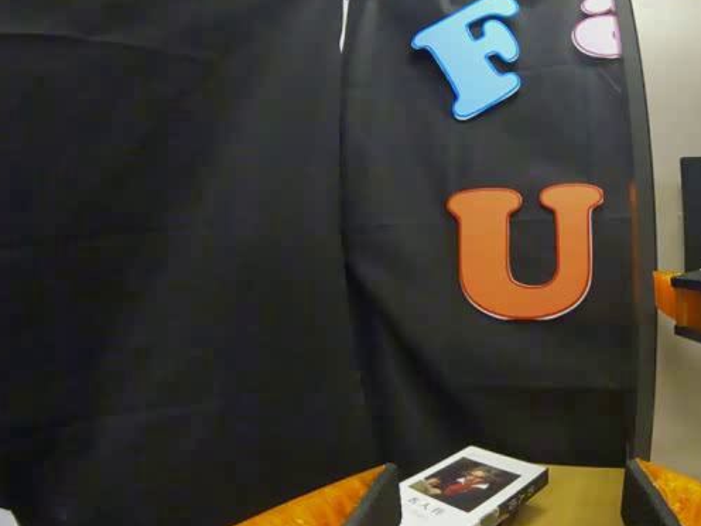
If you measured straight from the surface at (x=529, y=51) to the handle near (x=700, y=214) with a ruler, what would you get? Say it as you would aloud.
Seventy-four centimetres.

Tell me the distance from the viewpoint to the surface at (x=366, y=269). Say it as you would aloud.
Ninety-seven centimetres.

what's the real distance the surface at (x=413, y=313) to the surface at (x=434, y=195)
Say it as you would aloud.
Twenty-eight centimetres.

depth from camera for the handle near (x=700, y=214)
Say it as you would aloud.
Twenty-eight centimetres.

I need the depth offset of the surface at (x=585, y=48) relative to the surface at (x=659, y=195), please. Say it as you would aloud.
Forty-six centimetres.

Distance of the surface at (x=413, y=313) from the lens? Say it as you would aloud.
Ninety-three centimetres.

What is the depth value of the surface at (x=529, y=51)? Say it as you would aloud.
Eighty-four centimetres.

